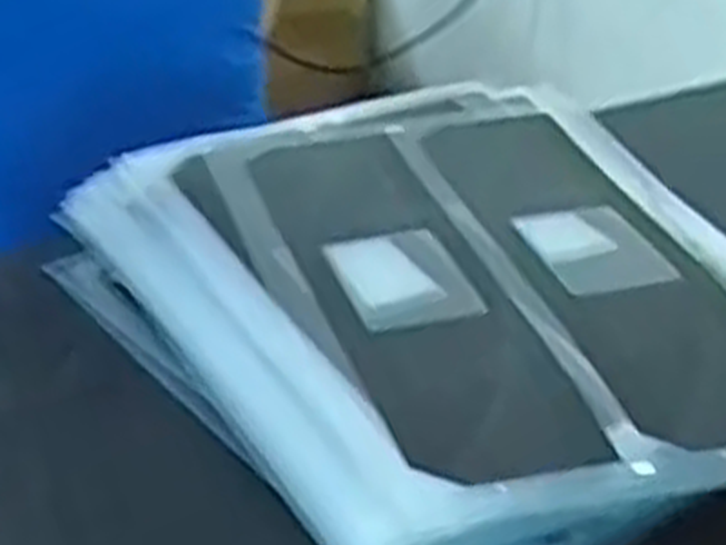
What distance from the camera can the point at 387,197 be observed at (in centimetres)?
61.3

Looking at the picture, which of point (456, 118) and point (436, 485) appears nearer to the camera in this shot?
point (436, 485)

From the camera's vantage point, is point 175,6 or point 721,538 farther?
point 175,6

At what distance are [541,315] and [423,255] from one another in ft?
0.200

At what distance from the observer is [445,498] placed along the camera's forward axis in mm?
470

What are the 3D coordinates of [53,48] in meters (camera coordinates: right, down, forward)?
(-0.210, -0.152, 0.906)

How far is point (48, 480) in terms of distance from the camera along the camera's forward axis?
0.527 metres

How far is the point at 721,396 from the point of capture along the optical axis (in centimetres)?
52.6

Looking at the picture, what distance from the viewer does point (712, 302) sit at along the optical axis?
0.566m

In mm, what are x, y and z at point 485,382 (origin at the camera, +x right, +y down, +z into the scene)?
(47, 43, 519)

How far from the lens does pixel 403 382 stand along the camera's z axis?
20.29 inches

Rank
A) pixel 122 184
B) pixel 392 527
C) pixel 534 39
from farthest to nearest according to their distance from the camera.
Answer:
pixel 534 39 > pixel 122 184 > pixel 392 527

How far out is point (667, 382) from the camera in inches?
20.95

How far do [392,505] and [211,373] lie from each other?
0.133m

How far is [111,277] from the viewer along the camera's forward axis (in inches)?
25.14

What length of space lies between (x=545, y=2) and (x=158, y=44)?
0.813m

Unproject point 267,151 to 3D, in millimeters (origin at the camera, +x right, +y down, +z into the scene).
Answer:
(-46, -58, 648)

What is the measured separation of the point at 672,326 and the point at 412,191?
135mm

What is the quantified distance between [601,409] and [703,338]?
0.066 meters

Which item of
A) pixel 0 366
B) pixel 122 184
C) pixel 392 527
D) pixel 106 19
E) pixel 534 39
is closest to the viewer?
pixel 392 527

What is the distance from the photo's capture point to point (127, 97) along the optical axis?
3.154ft

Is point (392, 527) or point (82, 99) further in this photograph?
point (82, 99)

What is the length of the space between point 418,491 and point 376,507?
1.9 cm
